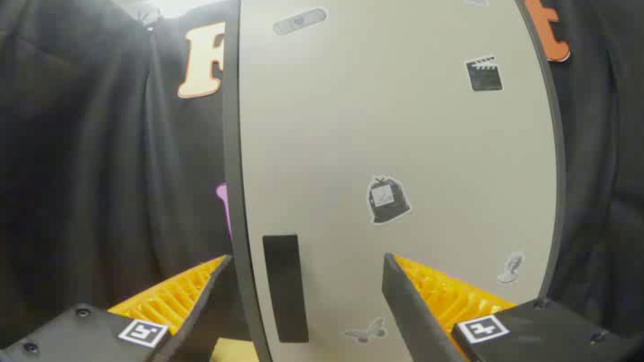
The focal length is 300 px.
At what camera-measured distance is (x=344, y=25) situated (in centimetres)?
24.4

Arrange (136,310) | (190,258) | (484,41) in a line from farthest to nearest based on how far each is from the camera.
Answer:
(190,258) → (484,41) → (136,310)

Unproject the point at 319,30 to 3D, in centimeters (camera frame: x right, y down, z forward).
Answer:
(-0.2, -16.1, 24.4)

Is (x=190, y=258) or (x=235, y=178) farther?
(x=190, y=258)

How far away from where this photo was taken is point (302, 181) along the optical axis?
0.829 ft

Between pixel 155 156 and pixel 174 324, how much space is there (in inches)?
35.26

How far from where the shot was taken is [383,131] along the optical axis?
0.824 ft

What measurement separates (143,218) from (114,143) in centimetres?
28.5

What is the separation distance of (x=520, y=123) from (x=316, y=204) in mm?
225

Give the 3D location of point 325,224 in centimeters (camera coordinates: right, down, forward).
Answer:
(0.3, 4.3, 25.5)

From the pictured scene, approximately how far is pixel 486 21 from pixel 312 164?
26.1 centimetres

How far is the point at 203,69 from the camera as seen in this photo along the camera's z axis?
32.66 inches

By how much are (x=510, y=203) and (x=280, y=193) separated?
22.5cm

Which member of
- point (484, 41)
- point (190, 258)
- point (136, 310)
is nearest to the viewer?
point (136, 310)

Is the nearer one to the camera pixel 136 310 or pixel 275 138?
pixel 136 310

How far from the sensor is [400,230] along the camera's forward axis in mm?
256

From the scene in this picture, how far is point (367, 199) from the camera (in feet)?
0.835

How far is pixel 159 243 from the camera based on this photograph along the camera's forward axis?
82.6 cm

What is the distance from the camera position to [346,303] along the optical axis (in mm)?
258

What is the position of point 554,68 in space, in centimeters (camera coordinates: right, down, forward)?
(70.9, -35.2, 62.2)

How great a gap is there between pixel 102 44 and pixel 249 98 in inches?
33.39

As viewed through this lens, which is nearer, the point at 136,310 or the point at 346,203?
the point at 136,310

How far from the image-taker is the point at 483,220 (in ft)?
0.842
